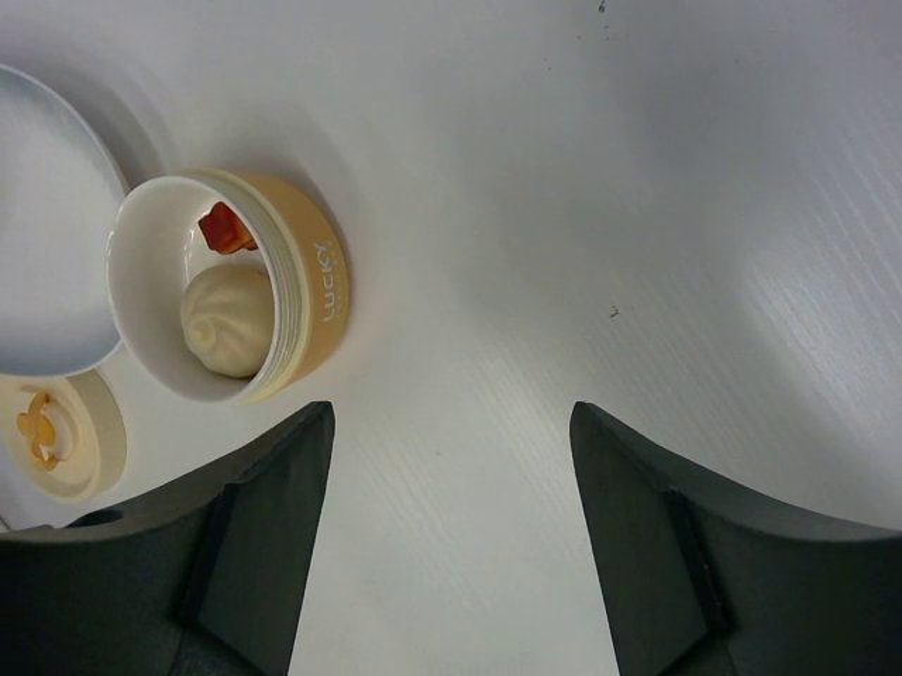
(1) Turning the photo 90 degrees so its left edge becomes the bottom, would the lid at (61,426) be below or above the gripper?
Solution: Below
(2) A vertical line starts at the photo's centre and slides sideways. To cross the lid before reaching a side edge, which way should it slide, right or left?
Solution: Left
